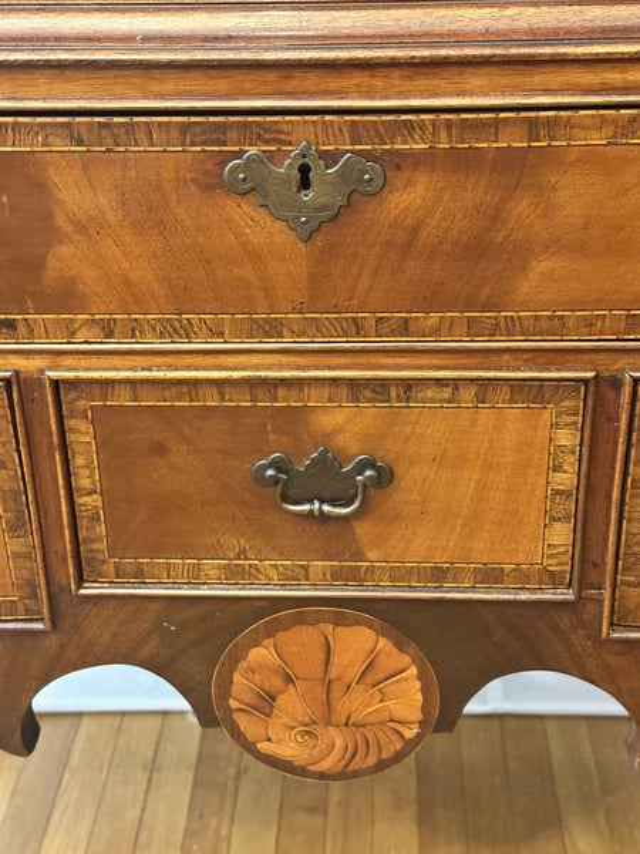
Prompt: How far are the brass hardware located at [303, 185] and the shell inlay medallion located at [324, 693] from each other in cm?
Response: 37.8 centimeters

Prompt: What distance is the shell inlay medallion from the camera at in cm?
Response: 115.6 centimeters

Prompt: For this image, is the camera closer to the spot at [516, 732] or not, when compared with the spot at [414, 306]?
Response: no

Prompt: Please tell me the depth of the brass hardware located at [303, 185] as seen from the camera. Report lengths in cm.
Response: 101.4 centimeters

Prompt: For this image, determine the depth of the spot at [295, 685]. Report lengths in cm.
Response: 115.8 centimeters

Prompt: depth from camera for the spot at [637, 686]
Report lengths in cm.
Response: 114.5 centimeters

